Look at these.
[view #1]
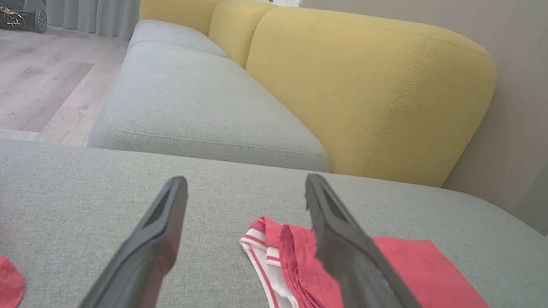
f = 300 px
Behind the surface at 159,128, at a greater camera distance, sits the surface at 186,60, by 21.8 in.
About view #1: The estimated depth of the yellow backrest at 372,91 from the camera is 29.1 in.
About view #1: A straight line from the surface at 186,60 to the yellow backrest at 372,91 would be 29.1 in long.
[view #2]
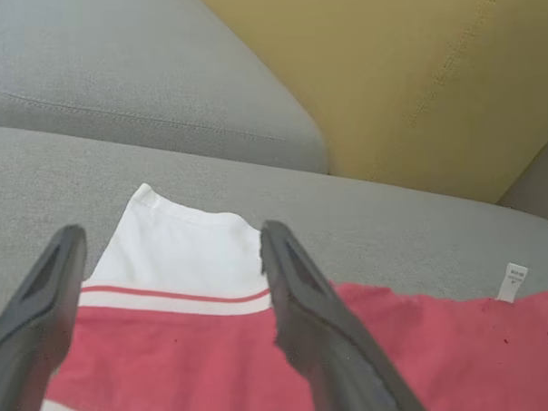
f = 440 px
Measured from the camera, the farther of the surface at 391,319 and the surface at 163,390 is the surface at 391,319.
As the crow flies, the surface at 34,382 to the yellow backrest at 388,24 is 30.2 in.
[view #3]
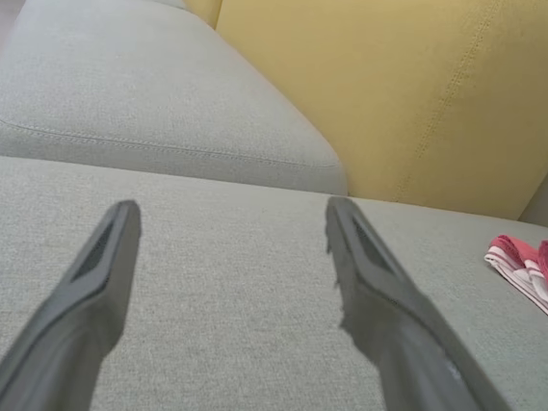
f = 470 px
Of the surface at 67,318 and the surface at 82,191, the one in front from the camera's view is the surface at 67,318.
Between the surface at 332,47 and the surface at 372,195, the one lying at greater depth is the surface at 332,47.
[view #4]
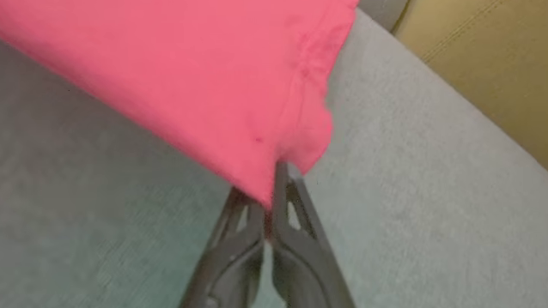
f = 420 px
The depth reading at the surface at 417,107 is 11.3 in.
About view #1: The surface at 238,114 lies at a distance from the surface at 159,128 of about 8.3 in.
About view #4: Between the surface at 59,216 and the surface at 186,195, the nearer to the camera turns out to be the surface at 59,216.
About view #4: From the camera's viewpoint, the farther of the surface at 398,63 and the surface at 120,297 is the surface at 398,63.
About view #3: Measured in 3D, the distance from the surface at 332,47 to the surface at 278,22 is 11.2 in.
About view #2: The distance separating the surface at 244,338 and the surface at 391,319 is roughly 4.3 in.
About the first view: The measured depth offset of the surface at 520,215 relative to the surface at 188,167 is 12.6 in.
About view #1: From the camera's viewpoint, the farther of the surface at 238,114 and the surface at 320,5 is the surface at 320,5.
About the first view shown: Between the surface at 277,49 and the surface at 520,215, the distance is 38.5 in.
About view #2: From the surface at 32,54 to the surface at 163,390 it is 20.8 in.
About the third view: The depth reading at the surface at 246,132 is 27.4 in.
